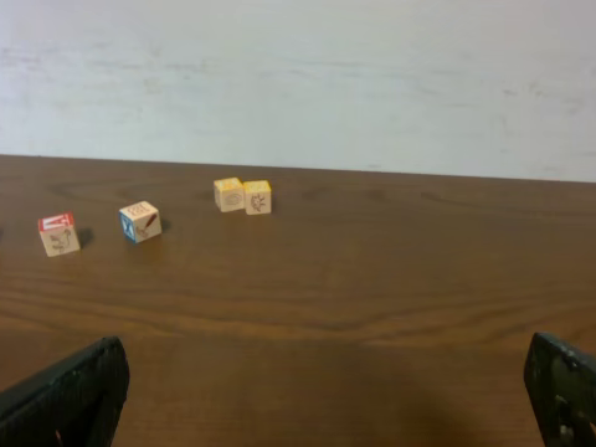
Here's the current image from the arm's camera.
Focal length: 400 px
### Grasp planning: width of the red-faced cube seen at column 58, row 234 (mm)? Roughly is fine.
30 millimeters

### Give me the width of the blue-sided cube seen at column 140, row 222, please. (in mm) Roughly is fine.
39 millimeters

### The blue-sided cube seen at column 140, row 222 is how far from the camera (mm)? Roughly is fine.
412 millimeters

